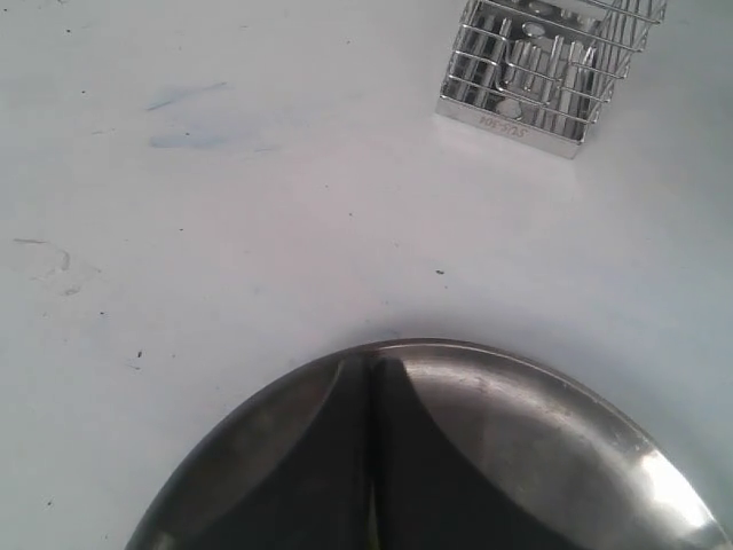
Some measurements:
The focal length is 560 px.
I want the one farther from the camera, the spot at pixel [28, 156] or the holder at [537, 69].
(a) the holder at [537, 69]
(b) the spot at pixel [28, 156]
(a) the holder at [537, 69]
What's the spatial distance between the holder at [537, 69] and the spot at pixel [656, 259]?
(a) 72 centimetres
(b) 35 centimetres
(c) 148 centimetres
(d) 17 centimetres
(d) 17 centimetres
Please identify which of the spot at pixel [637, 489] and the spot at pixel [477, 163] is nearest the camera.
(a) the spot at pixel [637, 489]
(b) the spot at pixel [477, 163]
(a) the spot at pixel [637, 489]
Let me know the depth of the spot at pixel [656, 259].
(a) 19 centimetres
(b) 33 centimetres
(b) 33 centimetres
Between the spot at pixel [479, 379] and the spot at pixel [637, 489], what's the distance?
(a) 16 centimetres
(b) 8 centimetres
(b) 8 centimetres
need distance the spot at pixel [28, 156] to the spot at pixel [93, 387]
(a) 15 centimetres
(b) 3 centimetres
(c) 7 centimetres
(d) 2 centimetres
(a) 15 centimetres
